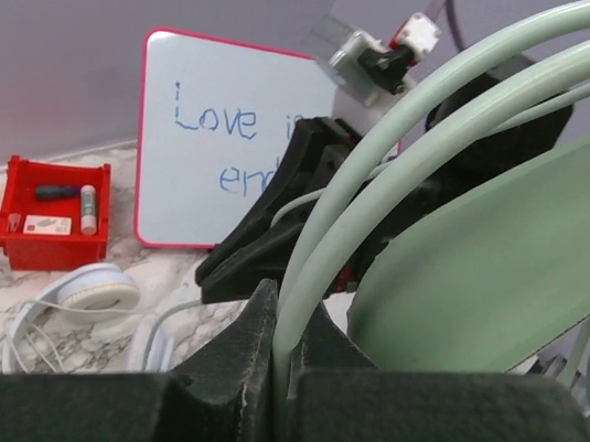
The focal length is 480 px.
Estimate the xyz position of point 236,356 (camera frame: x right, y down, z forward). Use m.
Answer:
(-0.010, 0.024, 0.085)

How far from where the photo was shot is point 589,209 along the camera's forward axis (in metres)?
0.10

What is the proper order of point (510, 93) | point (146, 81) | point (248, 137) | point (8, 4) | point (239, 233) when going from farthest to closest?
point (248, 137), point (146, 81), point (8, 4), point (239, 233), point (510, 93)

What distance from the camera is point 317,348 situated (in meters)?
0.09

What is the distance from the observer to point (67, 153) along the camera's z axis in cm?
77.9

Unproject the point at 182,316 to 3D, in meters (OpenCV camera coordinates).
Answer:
(-0.152, 0.130, 0.649)

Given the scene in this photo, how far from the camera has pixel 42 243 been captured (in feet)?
1.92

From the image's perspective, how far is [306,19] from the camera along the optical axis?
3.018 feet

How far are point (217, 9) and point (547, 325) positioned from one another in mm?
787

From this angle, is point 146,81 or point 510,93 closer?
point 510,93

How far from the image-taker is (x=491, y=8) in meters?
0.74

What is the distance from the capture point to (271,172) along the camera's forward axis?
733 millimetres

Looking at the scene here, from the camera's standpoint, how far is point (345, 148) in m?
0.28

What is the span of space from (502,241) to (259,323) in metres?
0.06

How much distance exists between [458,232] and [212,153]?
0.61m

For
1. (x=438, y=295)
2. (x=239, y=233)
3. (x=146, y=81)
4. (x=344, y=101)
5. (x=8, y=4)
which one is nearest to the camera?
(x=438, y=295)

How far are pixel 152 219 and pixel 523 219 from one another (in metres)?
0.63

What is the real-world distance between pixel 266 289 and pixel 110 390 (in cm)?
9.7

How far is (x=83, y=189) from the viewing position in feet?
2.33

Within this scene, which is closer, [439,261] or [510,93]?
[510,93]

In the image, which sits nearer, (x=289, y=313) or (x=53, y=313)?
(x=289, y=313)

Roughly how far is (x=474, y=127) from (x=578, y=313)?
0.04 m

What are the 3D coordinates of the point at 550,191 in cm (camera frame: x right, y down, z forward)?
(5.7, -0.7, 10.4)
